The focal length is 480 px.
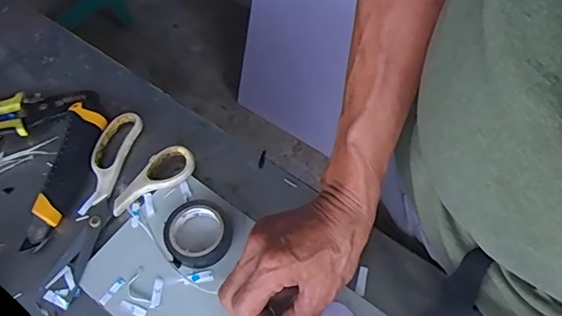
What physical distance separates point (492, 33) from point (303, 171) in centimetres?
107.8

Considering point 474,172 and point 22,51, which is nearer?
point 474,172

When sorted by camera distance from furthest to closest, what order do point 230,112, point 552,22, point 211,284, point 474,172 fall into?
1. point 230,112
2. point 211,284
3. point 474,172
4. point 552,22

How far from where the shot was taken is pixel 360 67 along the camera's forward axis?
0.360 metres

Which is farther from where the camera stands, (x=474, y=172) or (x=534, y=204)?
(x=474, y=172)

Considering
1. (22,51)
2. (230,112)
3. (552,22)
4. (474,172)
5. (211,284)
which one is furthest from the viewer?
(230,112)

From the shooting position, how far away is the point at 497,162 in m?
0.247

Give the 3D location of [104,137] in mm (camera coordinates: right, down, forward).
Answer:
(-182, -22, 494)

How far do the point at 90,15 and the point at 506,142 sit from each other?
1.461 m

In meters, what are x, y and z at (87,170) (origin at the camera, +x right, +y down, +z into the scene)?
(-0.194, 0.013, 0.479)

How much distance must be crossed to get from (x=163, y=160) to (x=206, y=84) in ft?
3.436

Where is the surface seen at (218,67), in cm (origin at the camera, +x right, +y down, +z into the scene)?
(-19.8, -28.7, 151.7)

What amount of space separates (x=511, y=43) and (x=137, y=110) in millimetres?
390

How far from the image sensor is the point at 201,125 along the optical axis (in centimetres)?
51.0

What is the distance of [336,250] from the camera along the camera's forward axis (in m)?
0.352

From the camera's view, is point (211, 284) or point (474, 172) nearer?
point (474, 172)

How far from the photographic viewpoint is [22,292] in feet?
1.391

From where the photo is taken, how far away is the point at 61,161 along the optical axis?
471 millimetres

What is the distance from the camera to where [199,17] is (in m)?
1.613

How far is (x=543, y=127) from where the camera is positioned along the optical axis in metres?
0.218

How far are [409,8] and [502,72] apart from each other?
0.421 ft

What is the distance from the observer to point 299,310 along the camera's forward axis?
14.20 inches

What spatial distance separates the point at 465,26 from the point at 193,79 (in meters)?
1.295
